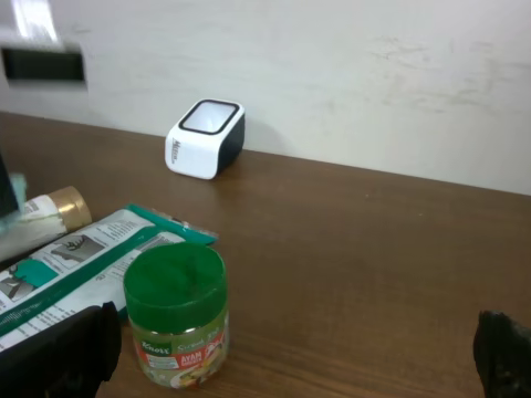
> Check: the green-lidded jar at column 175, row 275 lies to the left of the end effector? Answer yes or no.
Yes
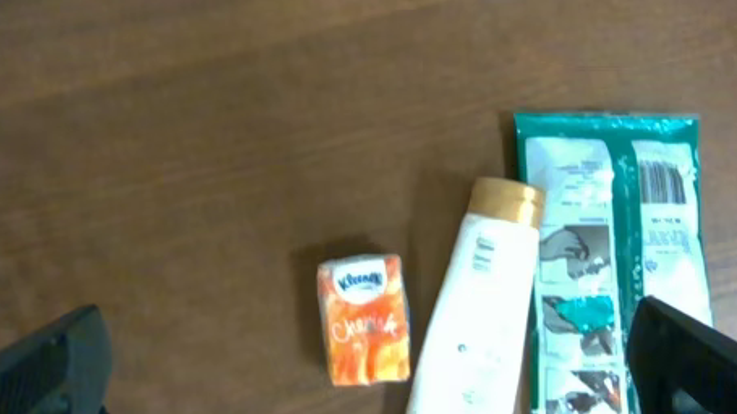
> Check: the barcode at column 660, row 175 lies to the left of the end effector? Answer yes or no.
No
